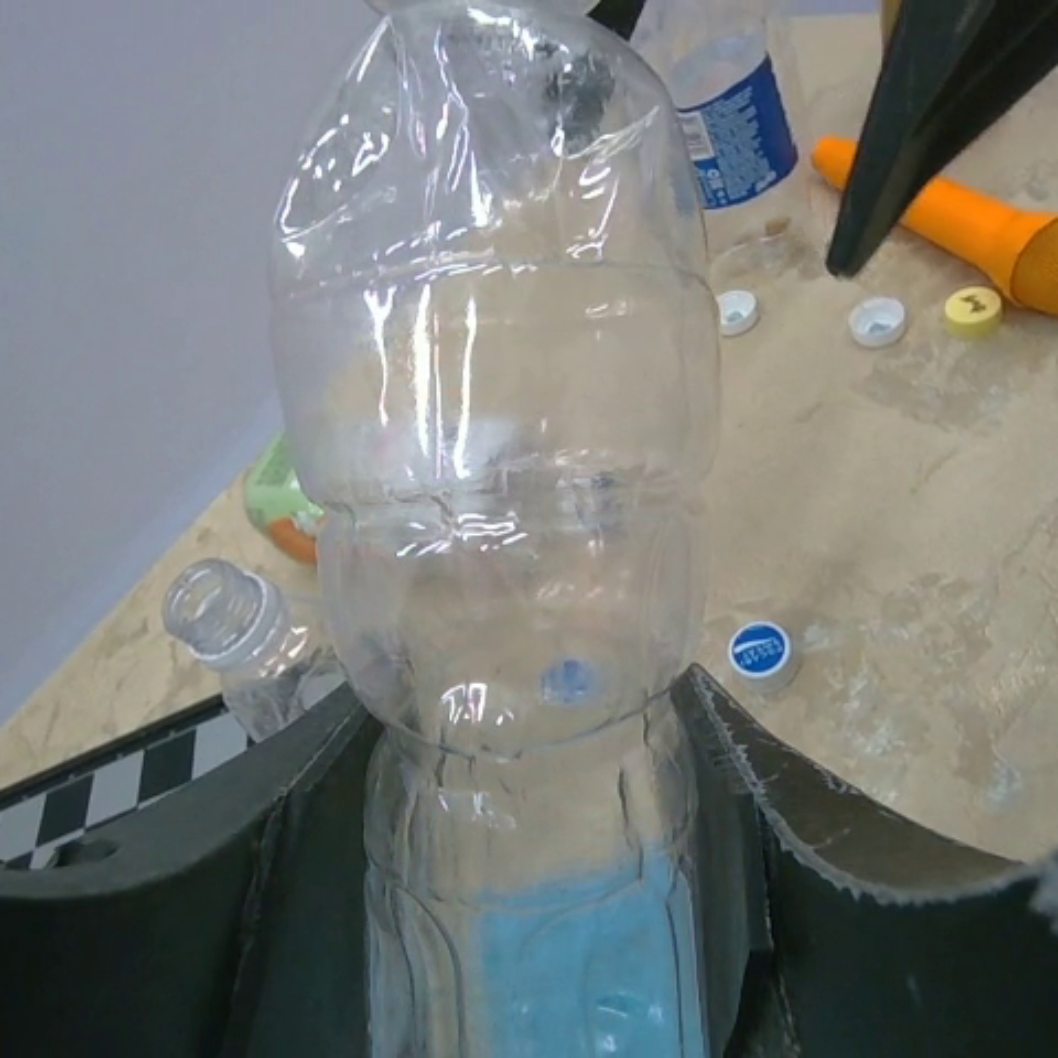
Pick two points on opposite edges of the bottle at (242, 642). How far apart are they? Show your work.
True span: about 3.1 cm
Endpoints: (212, 666), (294, 603)
Span in the image = sqrt((294 - 212)^2 + (666 - 603)^2) = 103 px
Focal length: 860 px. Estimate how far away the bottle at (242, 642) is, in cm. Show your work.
Distance from the camera = focal length * true span / span in the image = 860 * 3.1 / 103 = 25.9 cm
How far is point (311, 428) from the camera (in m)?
0.09
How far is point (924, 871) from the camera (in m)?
0.06
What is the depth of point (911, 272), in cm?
51.6
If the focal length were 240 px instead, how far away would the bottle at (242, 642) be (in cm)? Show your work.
Distance from the camera = focal length * true span / span in the image = 240 * 3.1 / 103 = 7.2 cm
